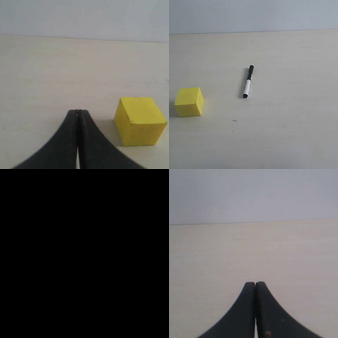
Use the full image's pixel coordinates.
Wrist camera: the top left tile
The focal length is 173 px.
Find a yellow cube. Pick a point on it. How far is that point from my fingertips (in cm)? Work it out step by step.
Where the fingertips would meet: pixel (80, 122), depth: about 12.0 cm
Yellow cube: pixel (139, 121), depth: about 26.9 cm
Ahead = object depth - fingertip depth = 26.9 - 12.0 = 14.9 cm
Right of the fingertips: about 9.4 cm
Down from the fingertips: about 3.7 cm
Distance = sqrt(ahead^2 + right^2 + down^2) = sqrt(14.9^2 + 9.4^2 + 3.7^2) = 18.0 cm
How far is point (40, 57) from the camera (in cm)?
52.9
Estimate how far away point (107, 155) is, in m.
0.067
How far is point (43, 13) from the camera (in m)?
0.607
